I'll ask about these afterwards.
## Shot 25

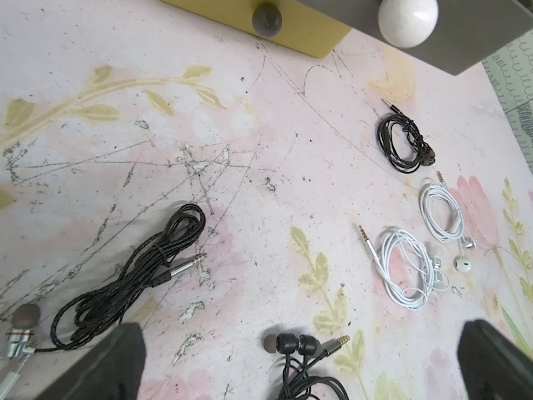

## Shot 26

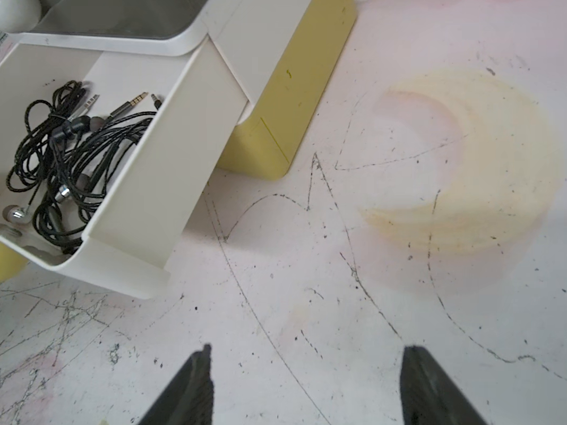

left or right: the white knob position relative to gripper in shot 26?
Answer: Left.
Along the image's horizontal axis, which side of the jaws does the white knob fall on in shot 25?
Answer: Right.
